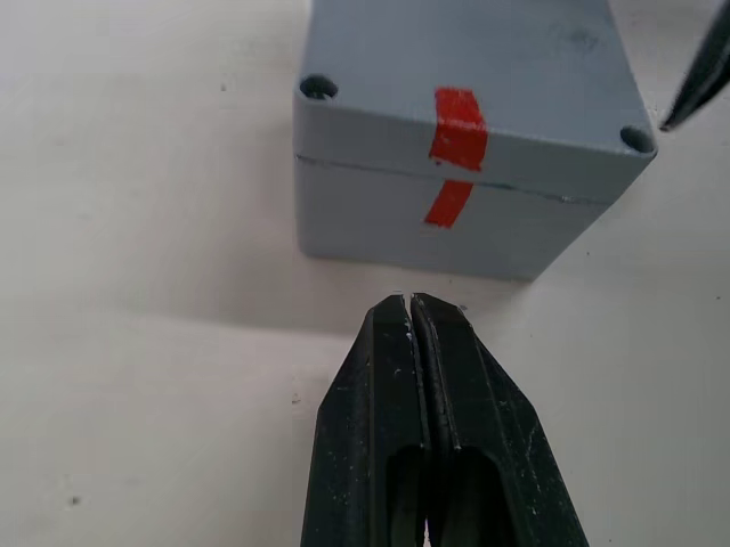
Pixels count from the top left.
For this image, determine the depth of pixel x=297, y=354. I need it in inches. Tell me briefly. Pixel x=297, y=354 lies at roughly 4.6 in from the camera.
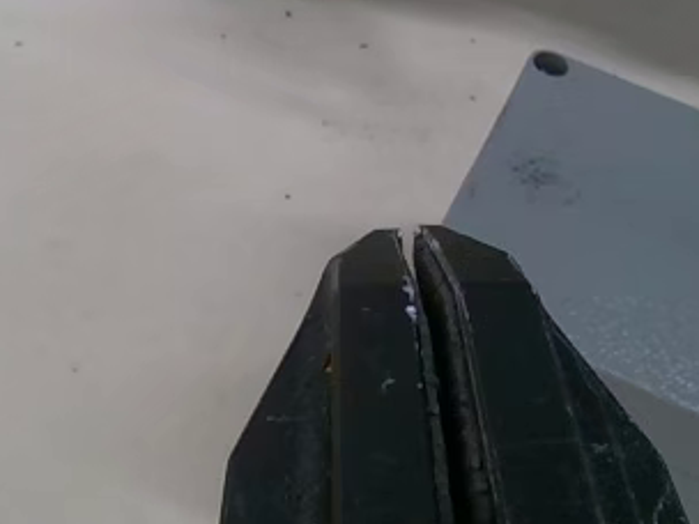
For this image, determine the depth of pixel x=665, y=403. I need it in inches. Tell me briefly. Pixel x=665, y=403 lies at roughly 5.6 in from the camera.
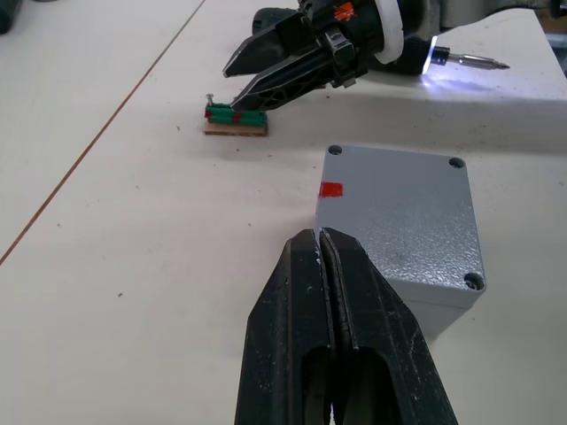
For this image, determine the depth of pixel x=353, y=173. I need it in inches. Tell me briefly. Pixel x=353, y=173 lies at roughly 7.0 in from the camera.
